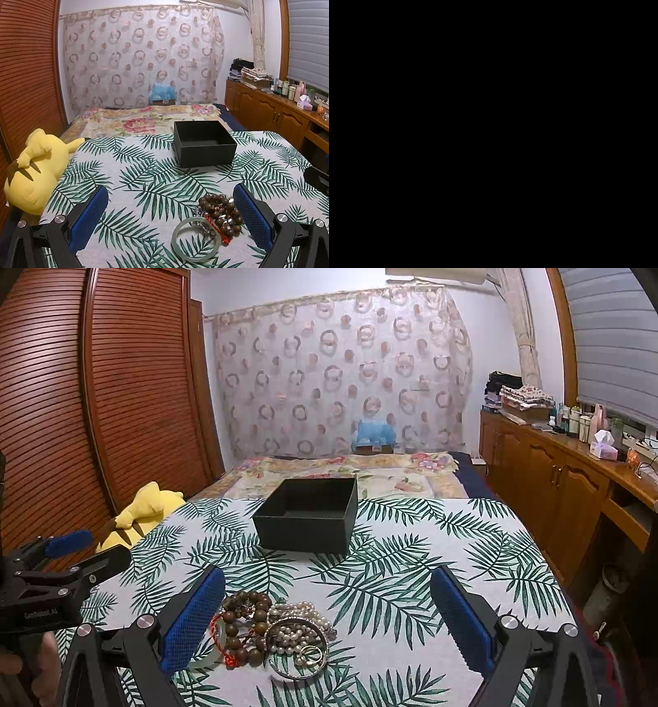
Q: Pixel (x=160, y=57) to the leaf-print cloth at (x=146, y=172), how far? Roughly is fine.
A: Approximately 7ft
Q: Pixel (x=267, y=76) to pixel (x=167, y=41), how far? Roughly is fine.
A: Approximately 5ft
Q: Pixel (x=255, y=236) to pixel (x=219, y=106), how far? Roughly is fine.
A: Approximately 5ft
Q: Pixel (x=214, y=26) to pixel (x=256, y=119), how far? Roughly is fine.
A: Approximately 5ft
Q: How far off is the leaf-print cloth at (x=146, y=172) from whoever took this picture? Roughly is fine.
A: Approximately 1ft
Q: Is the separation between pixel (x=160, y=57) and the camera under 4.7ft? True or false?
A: False
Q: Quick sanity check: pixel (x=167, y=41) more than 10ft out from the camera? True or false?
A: False
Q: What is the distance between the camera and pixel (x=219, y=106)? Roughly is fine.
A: Approximately 5ft
